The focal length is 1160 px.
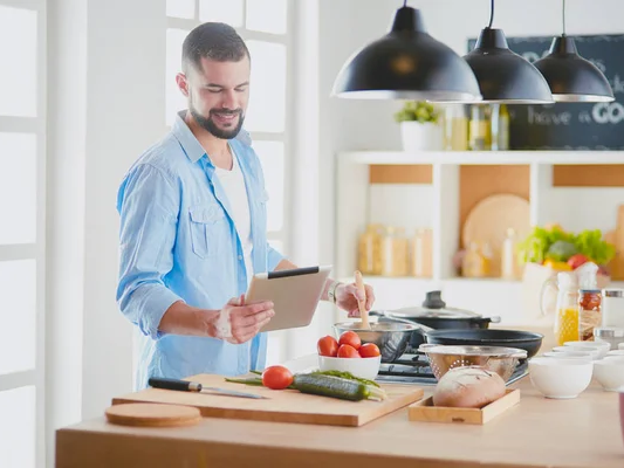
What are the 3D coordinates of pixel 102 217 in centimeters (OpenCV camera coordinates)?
(-75, -6, 416)

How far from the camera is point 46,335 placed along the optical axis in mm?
4184

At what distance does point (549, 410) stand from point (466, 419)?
0.27m

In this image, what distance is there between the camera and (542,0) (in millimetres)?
5910

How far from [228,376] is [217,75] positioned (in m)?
0.85

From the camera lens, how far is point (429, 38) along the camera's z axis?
2979mm

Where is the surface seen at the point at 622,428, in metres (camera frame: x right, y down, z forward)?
(0.57, 0.36, 2.12)

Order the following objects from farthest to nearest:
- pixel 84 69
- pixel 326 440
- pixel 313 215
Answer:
pixel 313 215 → pixel 84 69 → pixel 326 440

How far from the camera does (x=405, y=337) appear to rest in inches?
123

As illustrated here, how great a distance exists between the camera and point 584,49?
5.82 metres

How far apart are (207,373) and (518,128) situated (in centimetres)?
327

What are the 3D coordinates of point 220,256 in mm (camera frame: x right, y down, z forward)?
(-259, 65, 3294)

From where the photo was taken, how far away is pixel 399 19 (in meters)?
2.99

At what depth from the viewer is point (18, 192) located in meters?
4.07

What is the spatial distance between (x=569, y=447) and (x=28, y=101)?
8.48 ft

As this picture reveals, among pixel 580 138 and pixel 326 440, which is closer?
pixel 326 440

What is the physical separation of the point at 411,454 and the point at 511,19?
4227 mm

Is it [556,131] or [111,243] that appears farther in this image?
[556,131]

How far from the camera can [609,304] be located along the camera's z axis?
142 inches

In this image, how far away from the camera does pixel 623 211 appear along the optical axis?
227 inches

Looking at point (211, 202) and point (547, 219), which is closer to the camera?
point (211, 202)

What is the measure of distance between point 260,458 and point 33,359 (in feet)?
7.13

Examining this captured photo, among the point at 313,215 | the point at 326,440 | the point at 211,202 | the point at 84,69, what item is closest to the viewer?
the point at 326,440
